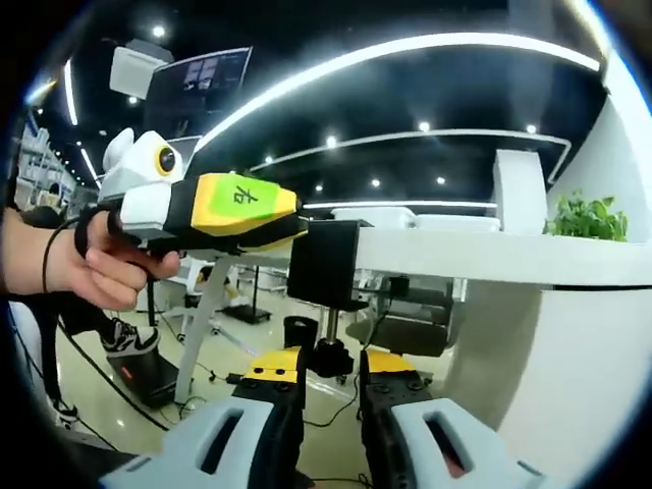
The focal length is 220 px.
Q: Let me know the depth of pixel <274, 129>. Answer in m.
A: Somewhere near 3.341m.
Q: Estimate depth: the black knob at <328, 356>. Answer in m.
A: Depth: 0.130m.
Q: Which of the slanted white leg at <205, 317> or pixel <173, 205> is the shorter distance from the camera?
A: Should be pixel <173, 205>.
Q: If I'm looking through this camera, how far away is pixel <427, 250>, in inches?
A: Roughly 4.0in from the viewpoint.
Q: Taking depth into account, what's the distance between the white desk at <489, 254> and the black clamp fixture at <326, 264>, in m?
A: About 0.091m, straight-line.
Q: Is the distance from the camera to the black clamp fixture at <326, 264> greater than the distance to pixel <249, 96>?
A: No.
